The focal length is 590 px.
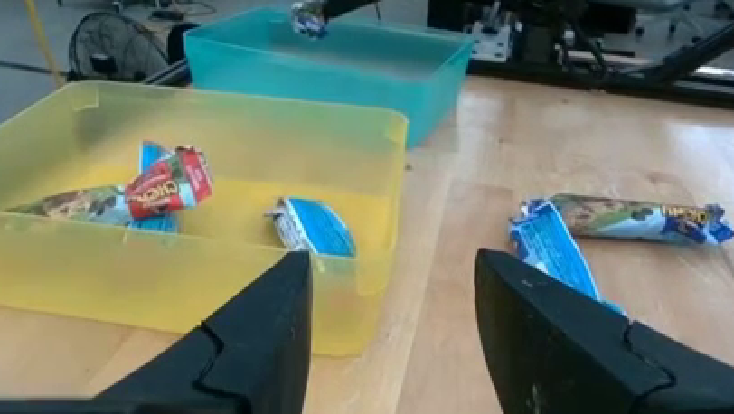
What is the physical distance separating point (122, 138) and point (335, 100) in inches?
7.34

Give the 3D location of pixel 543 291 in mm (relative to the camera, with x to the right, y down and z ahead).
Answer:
(25, 12, 87)

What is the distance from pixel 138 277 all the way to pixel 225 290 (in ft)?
0.152

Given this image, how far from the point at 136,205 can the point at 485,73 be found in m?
0.509

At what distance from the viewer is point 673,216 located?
1.360 feet

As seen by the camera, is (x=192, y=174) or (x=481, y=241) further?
(x=481, y=241)

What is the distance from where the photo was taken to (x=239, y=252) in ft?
0.907

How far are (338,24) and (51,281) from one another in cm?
48.3

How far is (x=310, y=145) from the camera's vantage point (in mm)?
454

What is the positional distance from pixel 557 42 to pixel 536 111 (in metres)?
0.121

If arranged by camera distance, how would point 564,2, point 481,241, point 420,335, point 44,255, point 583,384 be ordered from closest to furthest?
point 583,384 < point 44,255 < point 420,335 < point 481,241 < point 564,2

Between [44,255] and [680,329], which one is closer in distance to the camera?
[44,255]

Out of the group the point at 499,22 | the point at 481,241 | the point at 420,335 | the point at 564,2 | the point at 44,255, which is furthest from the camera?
the point at 499,22

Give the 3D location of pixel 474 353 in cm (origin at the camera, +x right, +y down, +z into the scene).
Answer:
(5.8, 7.9, 32.6)

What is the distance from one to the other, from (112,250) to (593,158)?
1.418ft

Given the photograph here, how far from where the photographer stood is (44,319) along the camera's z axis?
31.7 centimetres

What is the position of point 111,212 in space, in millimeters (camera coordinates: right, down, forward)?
(-155, 3, 347)

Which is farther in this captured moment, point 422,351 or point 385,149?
point 385,149

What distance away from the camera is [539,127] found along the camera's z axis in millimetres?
604

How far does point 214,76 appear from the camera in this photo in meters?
0.568

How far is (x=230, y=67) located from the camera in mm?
556

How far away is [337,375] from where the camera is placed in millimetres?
306

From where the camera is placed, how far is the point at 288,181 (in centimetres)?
46.7
